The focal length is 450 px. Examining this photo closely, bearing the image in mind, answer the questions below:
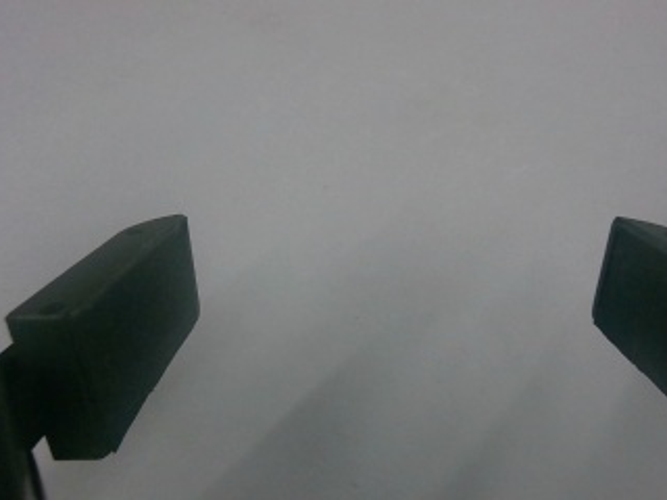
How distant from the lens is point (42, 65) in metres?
0.242

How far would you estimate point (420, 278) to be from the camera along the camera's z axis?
0.476ft

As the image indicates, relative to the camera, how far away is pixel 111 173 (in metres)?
0.185

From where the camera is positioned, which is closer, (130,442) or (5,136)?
(130,442)

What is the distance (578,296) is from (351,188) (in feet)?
0.287

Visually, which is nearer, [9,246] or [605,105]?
[9,246]

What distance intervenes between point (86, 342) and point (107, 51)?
234mm

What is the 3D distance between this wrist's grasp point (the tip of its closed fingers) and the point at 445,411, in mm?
39

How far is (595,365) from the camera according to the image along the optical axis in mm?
123

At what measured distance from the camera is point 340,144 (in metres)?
0.190

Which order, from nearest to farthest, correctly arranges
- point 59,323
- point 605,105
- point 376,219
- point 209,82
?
point 59,323, point 376,219, point 605,105, point 209,82

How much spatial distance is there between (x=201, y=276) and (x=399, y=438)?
0.081 m

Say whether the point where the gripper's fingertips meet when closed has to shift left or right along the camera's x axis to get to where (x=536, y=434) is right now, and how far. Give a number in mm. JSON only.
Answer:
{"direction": "right", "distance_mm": 34}

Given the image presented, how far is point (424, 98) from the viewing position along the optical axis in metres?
0.209

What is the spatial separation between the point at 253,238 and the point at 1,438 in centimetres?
10.9

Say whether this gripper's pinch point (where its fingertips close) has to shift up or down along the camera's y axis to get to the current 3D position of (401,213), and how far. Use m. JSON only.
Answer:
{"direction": "up", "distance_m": 0.020}

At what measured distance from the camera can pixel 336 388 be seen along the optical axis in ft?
0.407

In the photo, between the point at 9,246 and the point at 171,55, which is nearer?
the point at 9,246

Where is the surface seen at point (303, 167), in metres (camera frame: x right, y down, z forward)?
(-0.012, -0.033, 0.182)

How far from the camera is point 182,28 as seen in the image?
261 mm

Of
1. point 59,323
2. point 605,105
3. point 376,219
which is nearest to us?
point 59,323

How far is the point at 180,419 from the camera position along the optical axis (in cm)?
12.2

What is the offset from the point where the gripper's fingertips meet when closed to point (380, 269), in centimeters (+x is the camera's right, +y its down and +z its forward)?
(-0.2, 0.0, 3.7)

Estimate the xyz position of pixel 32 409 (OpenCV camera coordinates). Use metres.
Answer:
(-0.042, 0.022, 0.066)

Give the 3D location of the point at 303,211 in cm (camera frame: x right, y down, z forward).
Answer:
(-1.1, -1.4, 16.7)

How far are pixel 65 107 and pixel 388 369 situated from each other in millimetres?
194

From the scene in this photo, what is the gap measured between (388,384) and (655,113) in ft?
0.587
